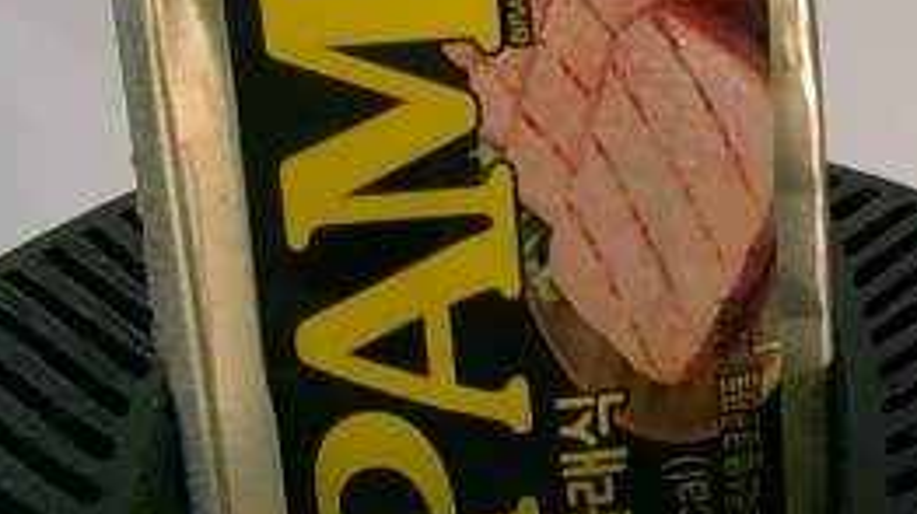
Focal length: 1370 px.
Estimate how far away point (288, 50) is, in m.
0.093
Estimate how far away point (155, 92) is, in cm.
9.2
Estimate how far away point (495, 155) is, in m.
0.095
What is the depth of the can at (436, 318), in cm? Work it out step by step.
Real span ≈ 4.6 cm
Edge pixels: (164, 354), (823, 267)
Span in pixels = √((823 - 164)² + (354 - 267)²) = 665 px
Depth = focal length × real span / span in pixels = 1370 × 4.6 / 665 = 9.5 cm
